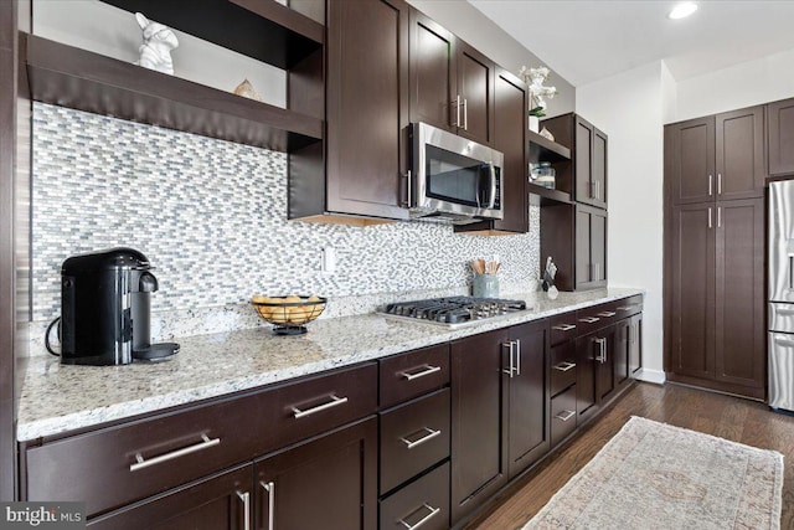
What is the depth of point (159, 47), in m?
1.321
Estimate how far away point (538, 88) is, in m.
3.117
